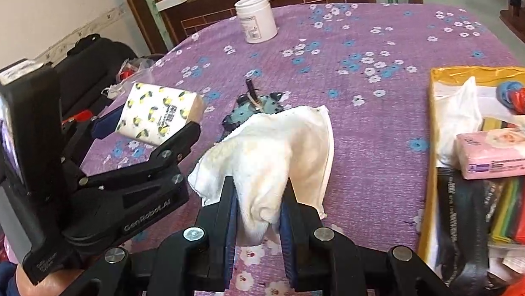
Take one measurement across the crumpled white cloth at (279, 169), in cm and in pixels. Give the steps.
Physical span: about 7.8 cm
Opposite edges: (202, 201), (334, 148)
Span in pixels = sqrt((334 - 202)^2 + (201 - 148)^2) = 142 px
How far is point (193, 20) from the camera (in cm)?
147.4
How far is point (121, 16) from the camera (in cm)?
171.0
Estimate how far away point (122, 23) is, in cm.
172.0
